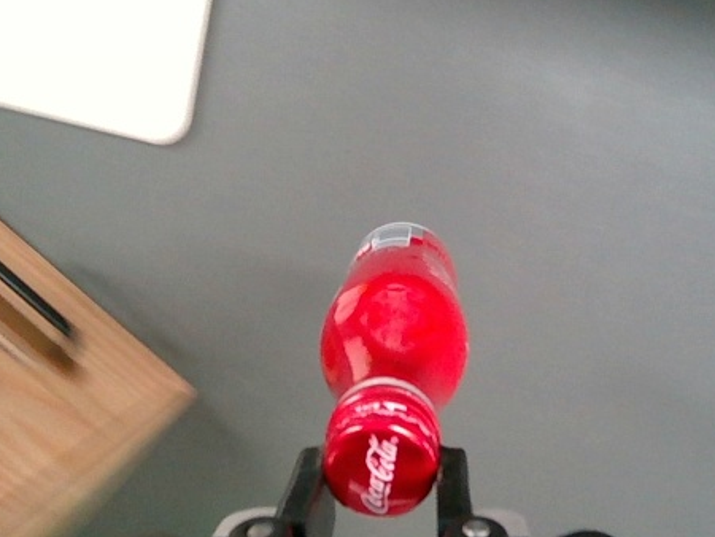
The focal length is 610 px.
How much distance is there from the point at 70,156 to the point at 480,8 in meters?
0.430

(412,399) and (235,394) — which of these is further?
(235,394)

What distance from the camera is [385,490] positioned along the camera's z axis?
141 mm

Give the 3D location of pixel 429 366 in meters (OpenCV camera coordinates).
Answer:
(0.022, 0.030, 0.184)

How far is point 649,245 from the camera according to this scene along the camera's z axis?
1.855 feet

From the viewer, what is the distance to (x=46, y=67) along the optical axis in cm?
62.7

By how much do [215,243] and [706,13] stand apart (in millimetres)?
517

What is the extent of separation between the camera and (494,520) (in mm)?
113

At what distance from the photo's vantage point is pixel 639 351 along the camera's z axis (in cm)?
58.4

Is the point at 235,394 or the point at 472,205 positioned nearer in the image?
the point at 472,205

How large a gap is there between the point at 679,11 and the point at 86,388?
0.622m

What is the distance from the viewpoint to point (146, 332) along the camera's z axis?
26.27 inches

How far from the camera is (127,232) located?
65.1cm

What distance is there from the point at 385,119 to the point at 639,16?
25.2cm

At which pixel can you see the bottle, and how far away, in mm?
[394, 336], 184 mm

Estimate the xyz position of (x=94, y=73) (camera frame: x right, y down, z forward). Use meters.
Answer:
(-0.254, -0.190, 0.619)

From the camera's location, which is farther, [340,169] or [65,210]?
[65,210]

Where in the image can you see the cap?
(382, 469)

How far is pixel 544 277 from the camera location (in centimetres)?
58.7
